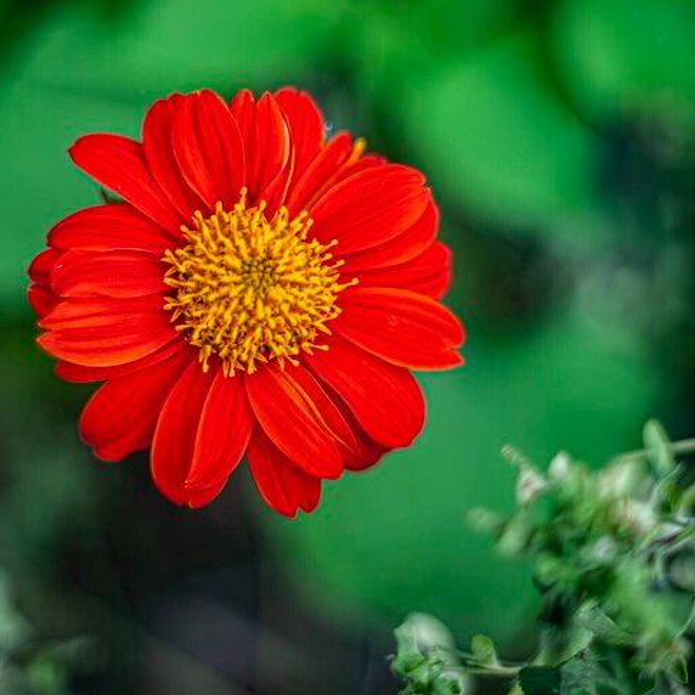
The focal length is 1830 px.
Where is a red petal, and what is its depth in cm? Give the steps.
Pixel: (179, 432)
Edge pixels: (166, 496), (195, 357)
Apparent span = sqrt((195 - 166)**2 + (496 - 357)**2) = 142 px
Real span ~ 2.3 cm
Distance from the camera = focal length * real span / apparent span = 1830 * 2.3 / 142 = 29.6 cm
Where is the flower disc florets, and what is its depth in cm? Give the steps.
Pixel: (252, 287)
Edge pixels: (165, 278), (350, 284)
Apparent span = sqrt((350 - 165)**2 + (284 - 278)**2) = 185 px
Real span ~ 3.1 cm
Distance from the camera = focal length * real span / apparent span = 1830 * 3.1 / 185 = 30.7 cm
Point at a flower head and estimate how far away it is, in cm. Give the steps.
Pixel: (248, 295)
Edge pixels: (72, 154), (420, 424)
Apparent span = sqrt((420 - 72)**2 + (424 - 154)**2) = 440 px
Real span ~ 7.1 cm
Distance from the camera = focal length * real span / apparent span = 1830 * 7.1 / 440 = 29.5 cm
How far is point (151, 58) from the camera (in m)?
0.45
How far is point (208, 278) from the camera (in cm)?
30.2
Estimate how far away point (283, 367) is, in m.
0.30
